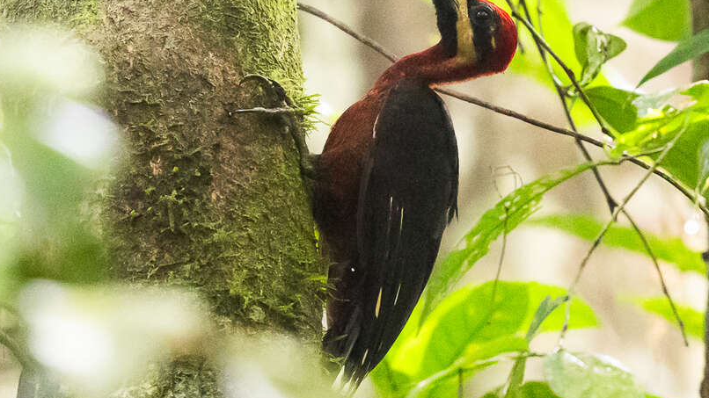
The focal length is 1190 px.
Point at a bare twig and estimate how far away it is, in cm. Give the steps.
Pixel: (621, 208)
Opposite edges: (563, 329), (682, 127)
Apparent span = √((682 − 563)² + (329 − 127)²) = 234 px
Real span ≈ 12.4 cm
Distance from the camera = focal length × real span / apparent span = 1190 × 12.4 / 234 = 63.1 cm
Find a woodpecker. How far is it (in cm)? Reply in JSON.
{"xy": [398, 177], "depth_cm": 78.9}
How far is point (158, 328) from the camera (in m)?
0.400
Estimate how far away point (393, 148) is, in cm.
78.7
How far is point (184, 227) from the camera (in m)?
0.582
